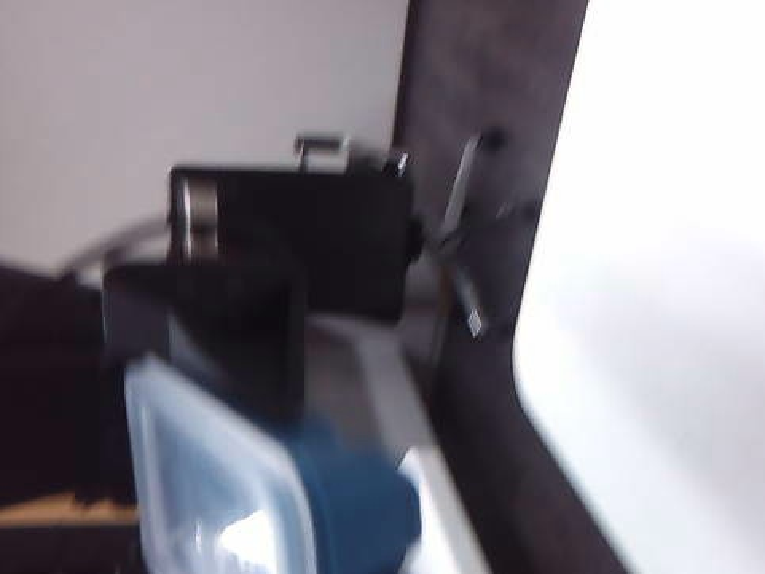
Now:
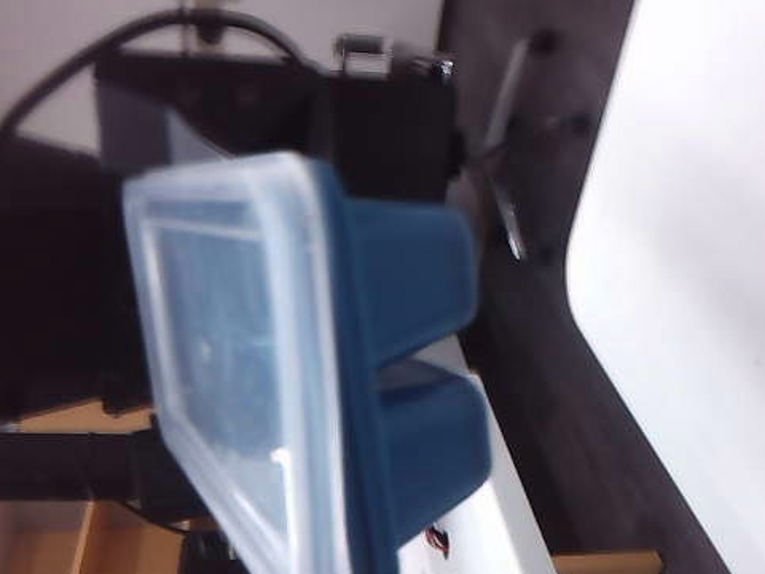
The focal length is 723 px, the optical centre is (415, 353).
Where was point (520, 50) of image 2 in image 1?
[470, 146]
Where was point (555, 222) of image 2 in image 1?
[512, 301]
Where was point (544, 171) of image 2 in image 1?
[499, 253]
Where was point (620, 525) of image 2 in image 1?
out of view
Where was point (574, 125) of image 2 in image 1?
[523, 214]
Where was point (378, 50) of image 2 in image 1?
[337, 144]
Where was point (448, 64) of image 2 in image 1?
[403, 158]
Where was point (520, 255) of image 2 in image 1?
[480, 334]
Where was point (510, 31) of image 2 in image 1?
[460, 125]
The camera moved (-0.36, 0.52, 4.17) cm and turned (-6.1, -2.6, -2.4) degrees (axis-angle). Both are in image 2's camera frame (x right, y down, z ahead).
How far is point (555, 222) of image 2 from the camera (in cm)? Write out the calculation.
Same point in image 1: (512, 301)
Lens distortion: small
Without the rotation = (512, 301) rotated by (6.1, 2.6, 2.4) degrees = (551, 227)
Disparity in y = 227 − 222 = 5 px, too small to triangulate
Depth ≈ 211.5 cm
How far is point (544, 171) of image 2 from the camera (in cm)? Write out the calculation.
Same point in image 1: (499, 253)
Lens distortion: small
Without the rotation = (499, 253) rotated by (6.1, 2.6, 2.4) degrees = (540, 177)
Disparity in y = 177 − 171 = 6 px, too small to triangulate
Depth ≈ 219.2 cm
